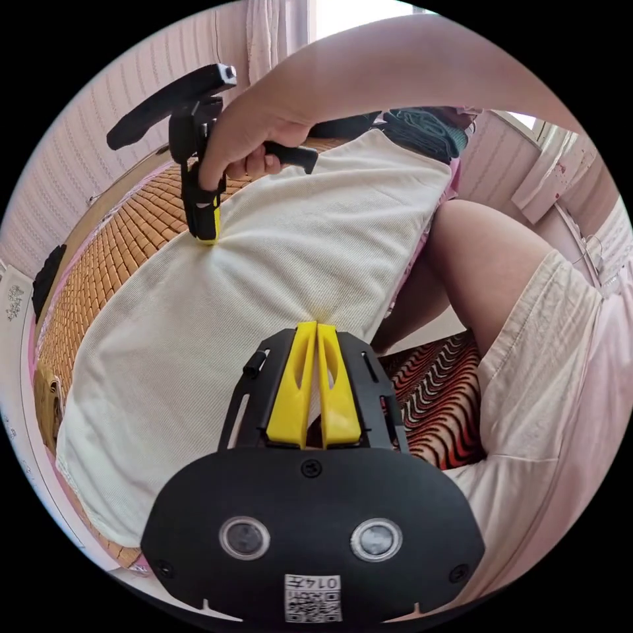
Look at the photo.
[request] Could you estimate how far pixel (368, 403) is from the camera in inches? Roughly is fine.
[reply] 3 in
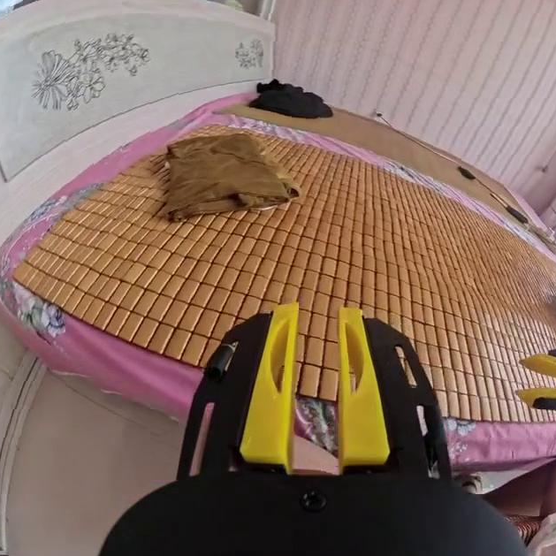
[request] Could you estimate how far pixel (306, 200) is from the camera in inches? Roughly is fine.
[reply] 22 in
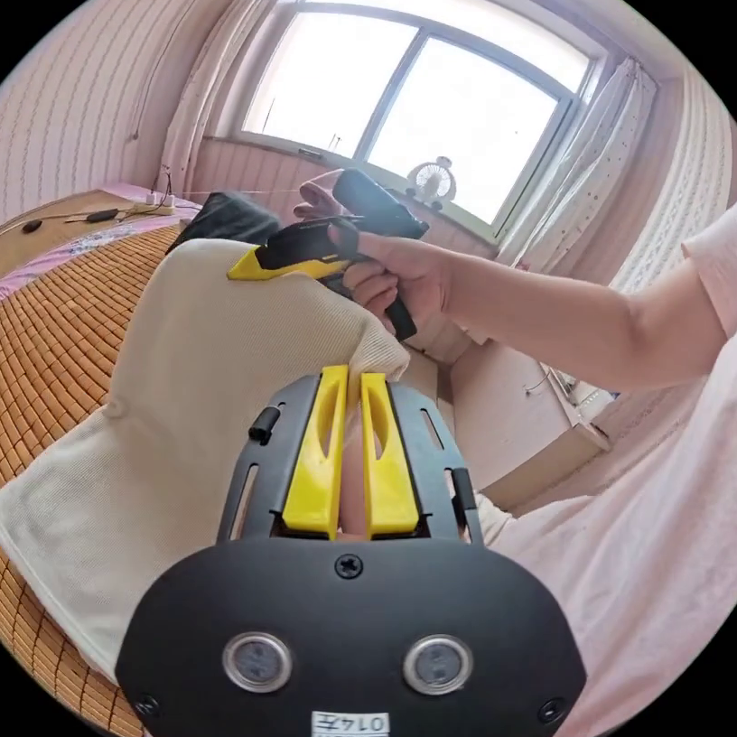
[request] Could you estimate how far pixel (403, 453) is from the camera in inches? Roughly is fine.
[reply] 3 in
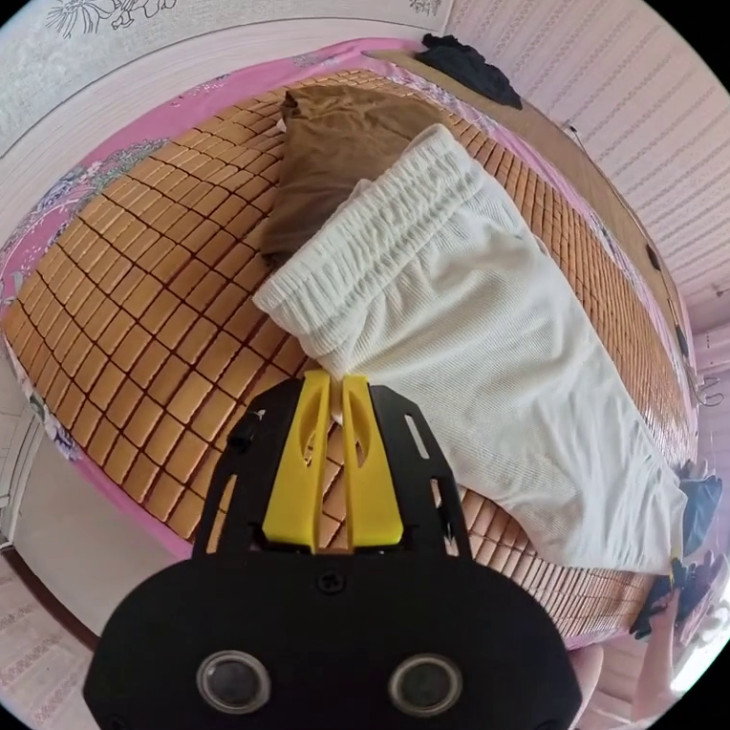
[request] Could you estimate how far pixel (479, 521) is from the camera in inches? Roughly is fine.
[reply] 9 in
